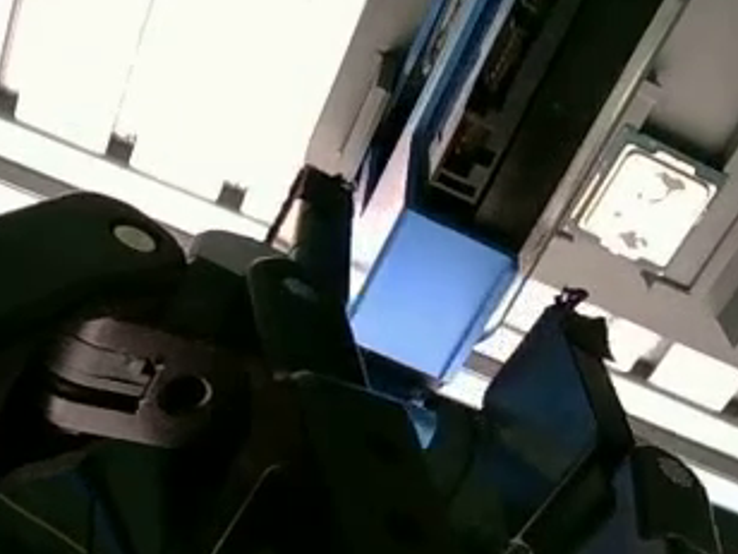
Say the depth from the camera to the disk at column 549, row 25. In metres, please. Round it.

0.14 metres

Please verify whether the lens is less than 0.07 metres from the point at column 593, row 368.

No

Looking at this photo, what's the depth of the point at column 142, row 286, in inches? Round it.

4 inches

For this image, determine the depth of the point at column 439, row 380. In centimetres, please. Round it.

17 centimetres

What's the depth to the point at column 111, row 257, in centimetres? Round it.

10 centimetres

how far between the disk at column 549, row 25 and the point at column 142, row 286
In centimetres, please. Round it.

8 centimetres

